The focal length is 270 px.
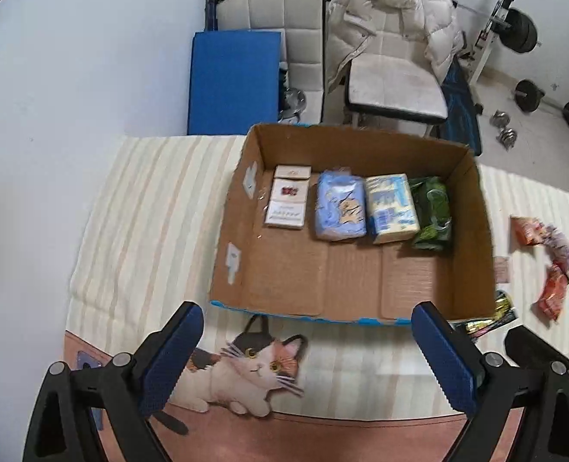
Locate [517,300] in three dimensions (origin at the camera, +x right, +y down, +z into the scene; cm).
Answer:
(40.2, 12.6, 31.6)

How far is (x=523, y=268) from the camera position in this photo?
0.33 metres

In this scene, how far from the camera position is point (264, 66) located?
711 millimetres

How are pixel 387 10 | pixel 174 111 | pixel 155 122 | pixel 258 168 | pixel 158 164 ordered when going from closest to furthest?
pixel 258 168, pixel 158 164, pixel 155 122, pixel 174 111, pixel 387 10

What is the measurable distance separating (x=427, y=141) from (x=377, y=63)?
2.967 feet

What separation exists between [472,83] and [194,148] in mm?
1997

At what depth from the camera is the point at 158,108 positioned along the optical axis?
2.005ft

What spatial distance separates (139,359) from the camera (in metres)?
0.07

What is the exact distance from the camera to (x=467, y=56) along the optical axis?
1311 millimetres

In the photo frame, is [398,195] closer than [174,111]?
Yes

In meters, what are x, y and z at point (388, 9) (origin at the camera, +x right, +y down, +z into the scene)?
(0.411, -0.928, 0.750)

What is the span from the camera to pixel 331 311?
34.7cm

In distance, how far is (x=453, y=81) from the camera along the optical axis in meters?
1.19

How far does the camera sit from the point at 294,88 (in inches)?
35.39

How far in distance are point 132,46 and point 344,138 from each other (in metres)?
0.54

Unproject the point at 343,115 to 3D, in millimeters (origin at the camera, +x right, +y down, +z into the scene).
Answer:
(312, -629, 1312)

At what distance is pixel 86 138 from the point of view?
399 millimetres

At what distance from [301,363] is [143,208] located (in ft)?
1.24

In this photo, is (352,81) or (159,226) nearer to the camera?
(159,226)

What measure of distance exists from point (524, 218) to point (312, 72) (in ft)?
2.69

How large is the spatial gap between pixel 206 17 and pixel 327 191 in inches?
31.20

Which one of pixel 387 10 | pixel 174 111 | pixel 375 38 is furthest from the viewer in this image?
pixel 375 38

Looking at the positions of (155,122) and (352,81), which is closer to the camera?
(155,122)
